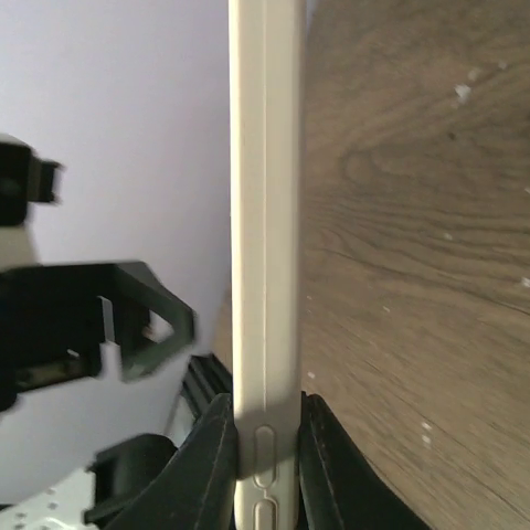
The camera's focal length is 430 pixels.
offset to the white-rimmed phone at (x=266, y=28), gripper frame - left 0.00 m, up 0.08 m and forward 0.00 m
